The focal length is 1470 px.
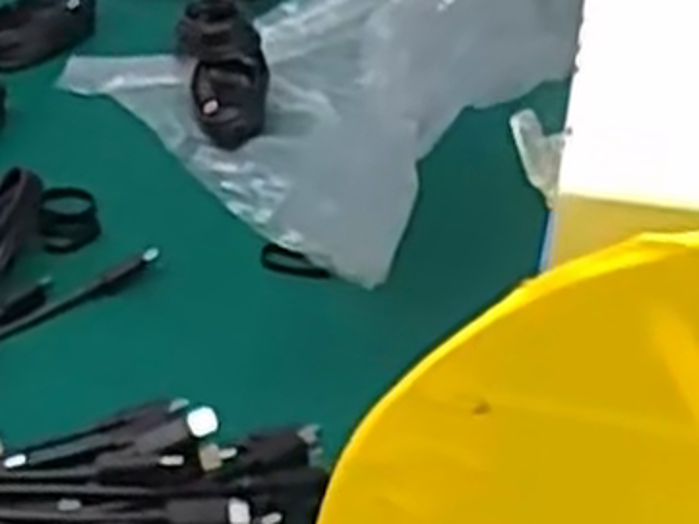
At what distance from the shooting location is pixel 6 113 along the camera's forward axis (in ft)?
2.349

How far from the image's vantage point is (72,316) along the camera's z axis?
1.970ft

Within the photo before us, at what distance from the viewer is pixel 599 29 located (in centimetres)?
29.7

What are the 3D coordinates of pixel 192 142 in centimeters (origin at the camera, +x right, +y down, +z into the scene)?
(-7.5, -5.8, 70.0)

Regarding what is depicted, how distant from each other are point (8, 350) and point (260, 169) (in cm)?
15.9

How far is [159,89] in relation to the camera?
2.426ft

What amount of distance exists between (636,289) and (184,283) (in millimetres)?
404

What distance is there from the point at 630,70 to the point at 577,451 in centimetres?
8.1

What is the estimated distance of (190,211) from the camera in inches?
25.83

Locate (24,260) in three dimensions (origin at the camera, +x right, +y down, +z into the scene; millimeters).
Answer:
(-139, -1, 621)

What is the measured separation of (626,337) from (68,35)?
60.1 cm

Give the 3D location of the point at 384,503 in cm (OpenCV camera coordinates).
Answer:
(0.6, 4.4, 27.2)

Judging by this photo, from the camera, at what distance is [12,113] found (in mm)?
717

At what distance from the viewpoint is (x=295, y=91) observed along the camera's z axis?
2.381 ft

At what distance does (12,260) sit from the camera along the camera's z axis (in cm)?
61.8

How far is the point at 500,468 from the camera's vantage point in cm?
26.1
